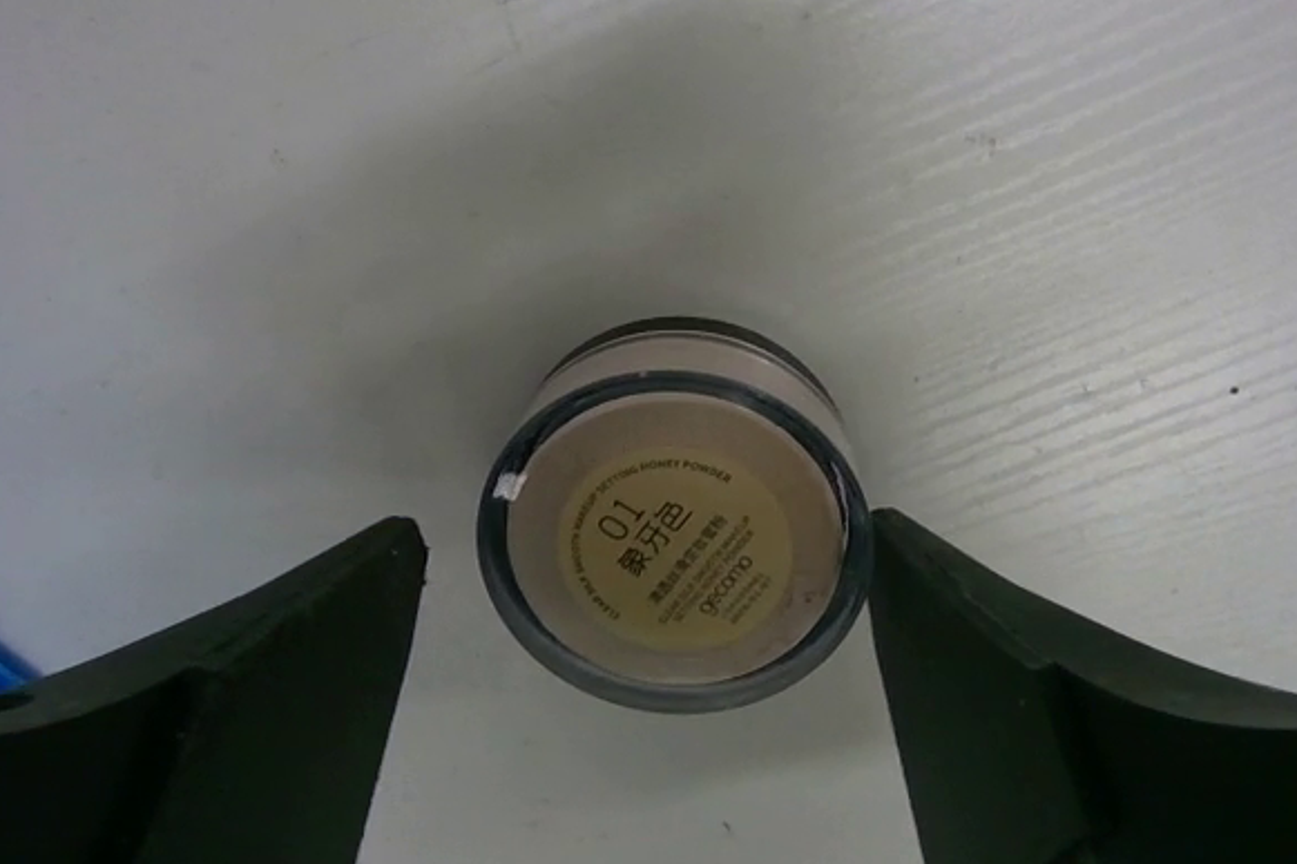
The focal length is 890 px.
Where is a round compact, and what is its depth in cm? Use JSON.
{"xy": [675, 519], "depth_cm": 13.7}
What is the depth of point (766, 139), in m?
0.140
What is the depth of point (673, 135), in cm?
14.0
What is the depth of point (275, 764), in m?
0.095
